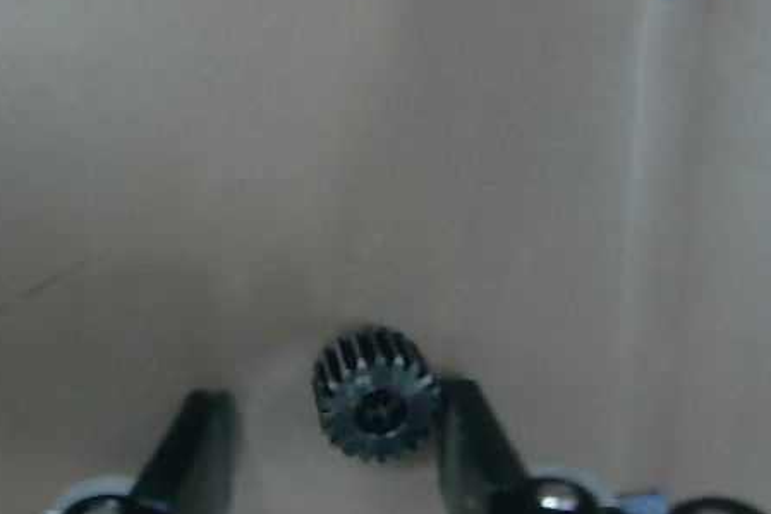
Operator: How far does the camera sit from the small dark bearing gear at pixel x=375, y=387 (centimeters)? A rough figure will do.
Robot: 14 cm.
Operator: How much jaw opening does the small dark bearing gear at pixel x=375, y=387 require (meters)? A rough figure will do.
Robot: 0.02 m.
